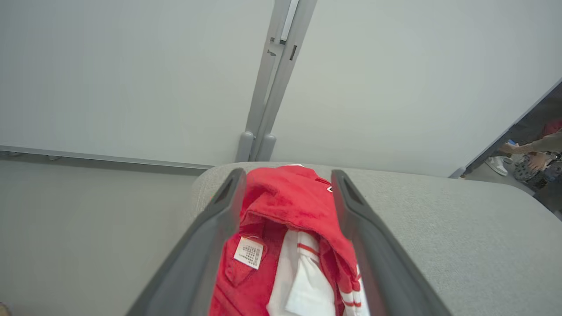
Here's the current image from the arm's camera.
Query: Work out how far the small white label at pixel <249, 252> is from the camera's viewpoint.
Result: 21.0 cm
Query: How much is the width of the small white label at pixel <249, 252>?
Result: 2.6 cm
